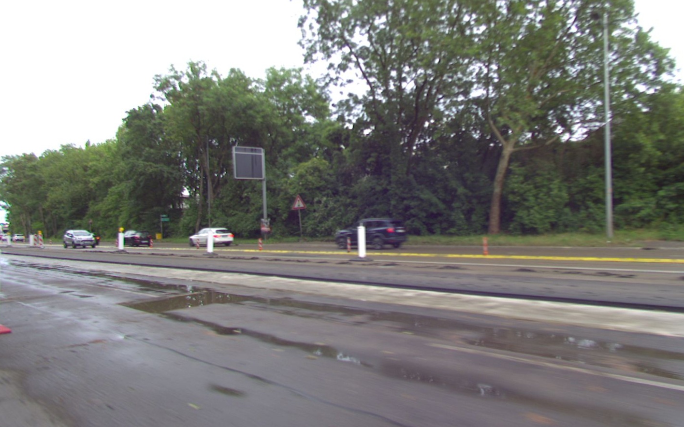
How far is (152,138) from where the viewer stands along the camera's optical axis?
182 ft

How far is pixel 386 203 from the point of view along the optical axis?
31492 millimetres

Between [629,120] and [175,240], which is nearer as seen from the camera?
[629,120]

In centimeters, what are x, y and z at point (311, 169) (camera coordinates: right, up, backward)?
(-235, 330, -3800)

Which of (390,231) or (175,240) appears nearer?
(390,231)

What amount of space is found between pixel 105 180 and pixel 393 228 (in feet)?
190

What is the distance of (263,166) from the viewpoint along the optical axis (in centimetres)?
3887

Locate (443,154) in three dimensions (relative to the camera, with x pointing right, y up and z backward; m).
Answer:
(6.25, 3.49, -29.26)

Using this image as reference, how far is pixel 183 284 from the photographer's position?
1395 centimetres

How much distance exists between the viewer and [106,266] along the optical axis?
2293cm

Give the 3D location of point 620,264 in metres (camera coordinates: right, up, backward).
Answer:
(8.26, -1.46, -13.80)

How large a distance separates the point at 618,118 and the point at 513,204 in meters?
7.66

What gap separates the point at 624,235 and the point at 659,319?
16.6m

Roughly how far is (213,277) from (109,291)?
331cm

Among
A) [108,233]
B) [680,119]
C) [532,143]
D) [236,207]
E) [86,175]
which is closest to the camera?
[680,119]

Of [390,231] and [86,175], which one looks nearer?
[390,231]

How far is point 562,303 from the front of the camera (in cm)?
826

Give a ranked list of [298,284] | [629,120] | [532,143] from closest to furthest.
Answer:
[298,284] < [629,120] < [532,143]

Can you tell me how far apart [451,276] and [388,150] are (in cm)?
2437

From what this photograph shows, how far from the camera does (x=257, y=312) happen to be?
3794cm

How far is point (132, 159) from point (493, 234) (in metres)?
47.5

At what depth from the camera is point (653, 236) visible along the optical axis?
20108mm

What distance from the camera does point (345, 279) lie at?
12.5m
